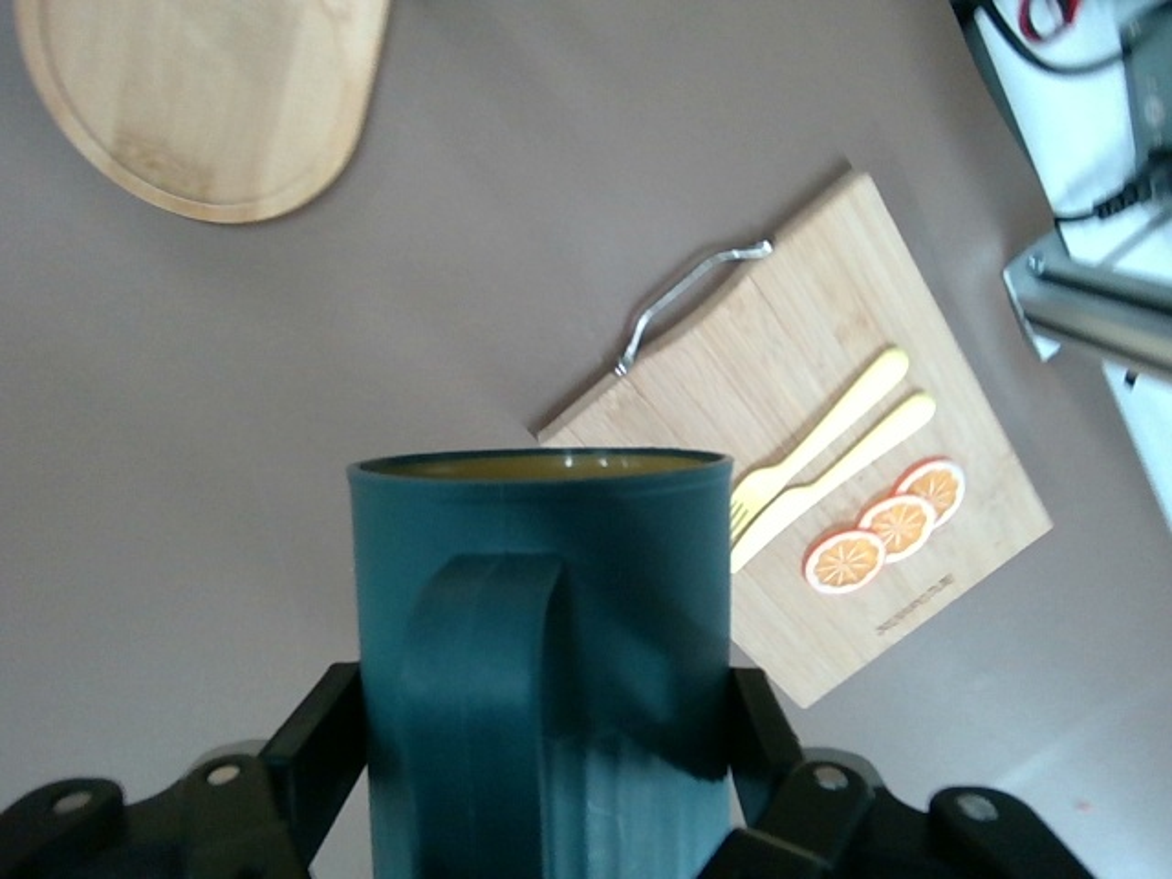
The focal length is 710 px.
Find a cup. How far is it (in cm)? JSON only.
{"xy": [542, 590], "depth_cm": 9.9}
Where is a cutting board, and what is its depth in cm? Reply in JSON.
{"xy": [742, 376], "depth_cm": 42.4}
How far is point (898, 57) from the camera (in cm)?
38.0
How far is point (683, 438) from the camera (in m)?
0.43
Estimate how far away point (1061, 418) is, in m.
0.51
